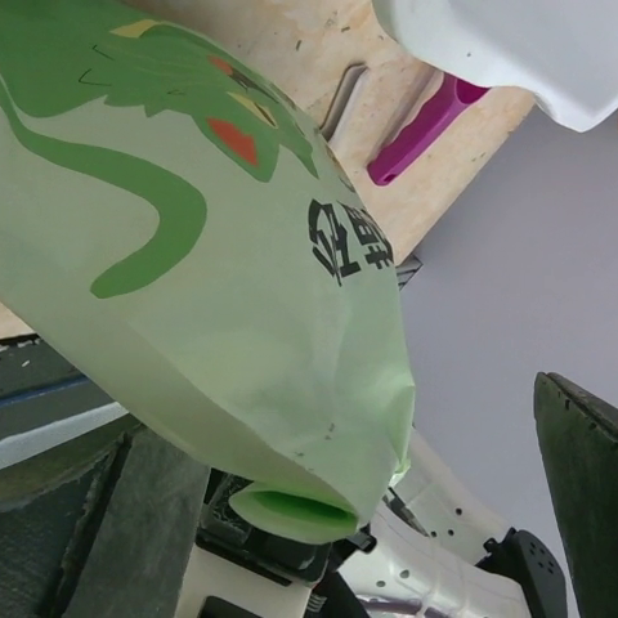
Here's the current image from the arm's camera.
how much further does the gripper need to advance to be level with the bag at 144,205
Around 9 mm.
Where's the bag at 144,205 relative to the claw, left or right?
Left.
